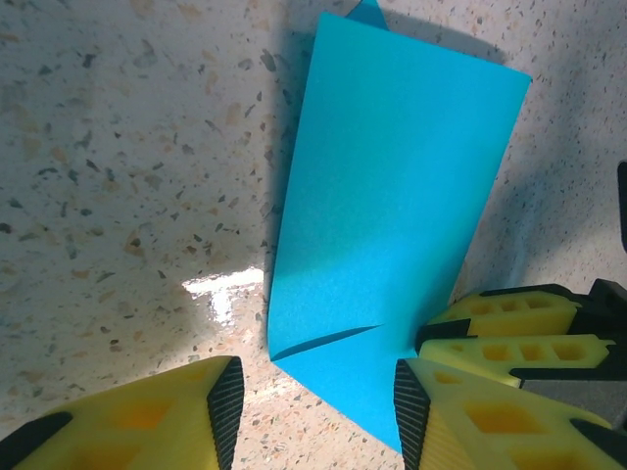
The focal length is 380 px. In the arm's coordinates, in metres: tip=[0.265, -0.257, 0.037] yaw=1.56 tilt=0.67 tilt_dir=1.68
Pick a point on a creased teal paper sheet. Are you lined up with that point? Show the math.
Creased teal paper sheet: at (408, 119)
Going straight down, the gripper lands at: (263, 322)
Error right in the image: about 0.051 m
Error up in the image: about 0.055 m
Image right, in the arm's axes = (cos(yaw), sin(yaw)) = (cos(1.56), sin(1.56)) = (0.011, 1.000)
Image up, in the arm's axes = (-sin(yaw), cos(yaw)) = (-1.000, 0.011)
Move = error right * image right + error up * image up = 0.051 * (0.011, 1.000) + 0.055 * (-1.000, 0.011) = (-0.054, 0.052) m
New position = tip + move = (0.265, -0.257) + (-0.054, 0.052) = (0.211, -0.205) m
Distance to move = sqrt((-0.054)^2 + 0.052^2) = 0.075 m
Lined up (within 0.02 m)? 0.075 >= 0.02, so no
